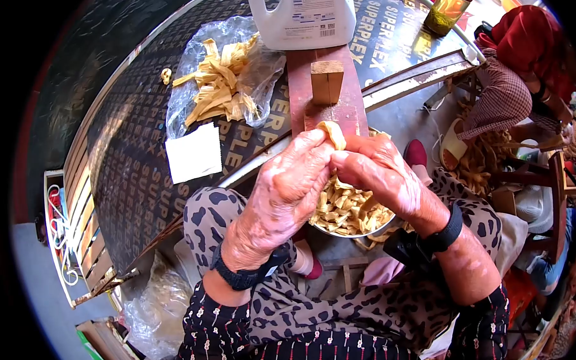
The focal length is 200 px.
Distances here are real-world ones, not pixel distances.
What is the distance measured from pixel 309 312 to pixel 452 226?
0.283 m

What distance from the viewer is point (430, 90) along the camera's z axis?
0.612m

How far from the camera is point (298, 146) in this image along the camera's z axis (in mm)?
170

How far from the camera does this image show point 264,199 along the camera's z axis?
6.50 inches

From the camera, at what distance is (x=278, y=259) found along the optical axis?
9.56 inches

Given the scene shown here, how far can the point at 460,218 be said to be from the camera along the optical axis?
14.4 cm

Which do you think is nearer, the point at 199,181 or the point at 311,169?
the point at 311,169

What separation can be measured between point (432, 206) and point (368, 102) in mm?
224

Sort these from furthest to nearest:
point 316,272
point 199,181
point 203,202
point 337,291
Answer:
1. point 337,291
2. point 316,272
3. point 199,181
4. point 203,202

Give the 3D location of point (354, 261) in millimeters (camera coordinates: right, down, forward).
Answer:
(225, 279, 608)

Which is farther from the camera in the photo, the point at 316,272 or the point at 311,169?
the point at 316,272

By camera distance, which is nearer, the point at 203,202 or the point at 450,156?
the point at 203,202

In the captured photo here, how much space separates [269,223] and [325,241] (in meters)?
0.558

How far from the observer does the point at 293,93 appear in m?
0.303

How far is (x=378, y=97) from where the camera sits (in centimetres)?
30.4

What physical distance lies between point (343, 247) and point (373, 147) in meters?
0.582

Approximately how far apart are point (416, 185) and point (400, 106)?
0.655m

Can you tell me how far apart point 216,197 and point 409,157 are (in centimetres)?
62.0

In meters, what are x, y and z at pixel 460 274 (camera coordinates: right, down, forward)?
(0.198, 0.107, 0.140)

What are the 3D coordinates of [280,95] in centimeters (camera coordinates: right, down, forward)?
(-1.7, -14.8, 32.2)

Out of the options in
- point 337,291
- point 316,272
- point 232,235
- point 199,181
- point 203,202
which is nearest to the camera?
point 232,235

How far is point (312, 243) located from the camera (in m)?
0.663

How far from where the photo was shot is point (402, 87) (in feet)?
0.969
